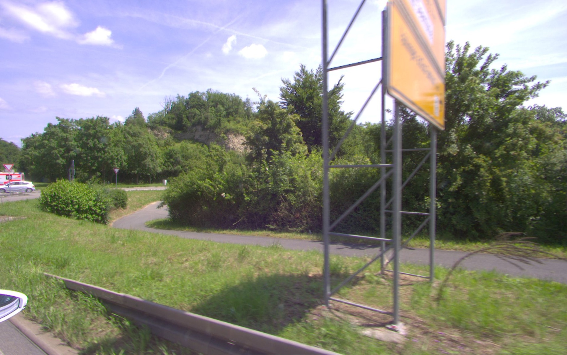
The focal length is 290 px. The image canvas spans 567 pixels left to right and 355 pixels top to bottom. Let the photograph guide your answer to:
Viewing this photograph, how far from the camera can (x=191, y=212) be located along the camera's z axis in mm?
18754

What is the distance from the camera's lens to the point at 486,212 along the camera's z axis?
862 centimetres

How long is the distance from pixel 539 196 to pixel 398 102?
28.7ft

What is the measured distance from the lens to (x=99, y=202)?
15.1 m

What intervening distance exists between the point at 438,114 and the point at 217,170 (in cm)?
1554

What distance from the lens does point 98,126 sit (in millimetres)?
54784

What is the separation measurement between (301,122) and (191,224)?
12.2 metres

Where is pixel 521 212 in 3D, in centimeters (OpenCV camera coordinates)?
(720, 86, 880)

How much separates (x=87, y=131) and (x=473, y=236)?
63.5 m

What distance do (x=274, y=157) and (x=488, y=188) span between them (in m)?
9.61

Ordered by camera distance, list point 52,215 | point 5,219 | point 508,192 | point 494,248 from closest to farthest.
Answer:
point 494,248 < point 508,192 < point 5,219 < point 52,215

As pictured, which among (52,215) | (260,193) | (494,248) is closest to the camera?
(494,248)

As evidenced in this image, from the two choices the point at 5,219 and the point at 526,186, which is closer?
the point at 526,186

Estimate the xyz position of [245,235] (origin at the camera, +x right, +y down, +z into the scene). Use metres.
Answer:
(-1.80, 2.35, 13.59)

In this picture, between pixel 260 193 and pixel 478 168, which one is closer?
pixel 478 168

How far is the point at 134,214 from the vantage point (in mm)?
28585

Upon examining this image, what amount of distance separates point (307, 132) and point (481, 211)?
1799cm

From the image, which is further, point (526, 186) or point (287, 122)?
point (287, 122)

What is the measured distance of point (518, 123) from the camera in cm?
894

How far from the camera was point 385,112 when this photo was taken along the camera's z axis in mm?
4739

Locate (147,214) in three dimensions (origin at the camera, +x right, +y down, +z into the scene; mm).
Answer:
(-13703, 3014, 29208)

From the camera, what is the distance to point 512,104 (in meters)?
8.85

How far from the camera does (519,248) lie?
7.52 metres
